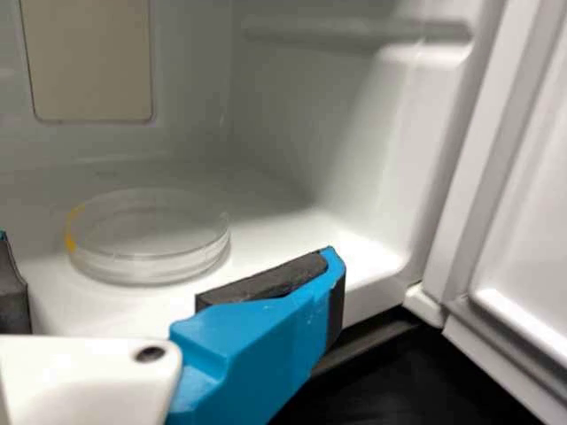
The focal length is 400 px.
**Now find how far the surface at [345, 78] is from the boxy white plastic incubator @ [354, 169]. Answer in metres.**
About 0.068 metres.

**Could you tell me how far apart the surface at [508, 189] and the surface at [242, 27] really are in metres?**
About 0.312 metres.

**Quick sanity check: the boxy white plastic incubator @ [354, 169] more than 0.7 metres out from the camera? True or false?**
false

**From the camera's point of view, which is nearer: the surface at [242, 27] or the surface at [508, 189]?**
Pretty sure it's the surface at [508, 189].

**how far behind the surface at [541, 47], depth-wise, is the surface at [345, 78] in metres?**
Roughly 0.114 metres.

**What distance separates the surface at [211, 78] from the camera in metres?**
About 0.433 metres.

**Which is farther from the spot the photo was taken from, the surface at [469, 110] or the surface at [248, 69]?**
My answer is the surface at [248, 69].

